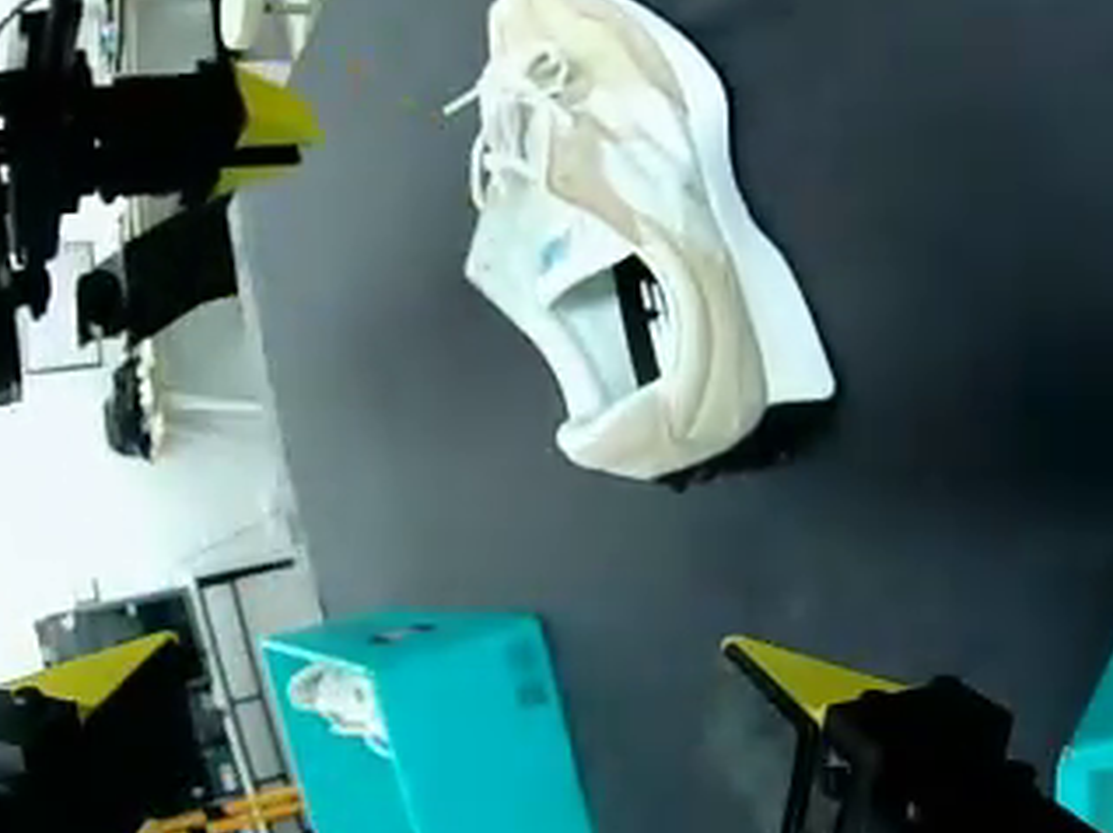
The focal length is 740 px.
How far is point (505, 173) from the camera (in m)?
0.339
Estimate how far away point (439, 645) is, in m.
0.504
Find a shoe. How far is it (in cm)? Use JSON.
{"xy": [617, 246], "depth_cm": 29.2}
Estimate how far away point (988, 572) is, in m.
0.237
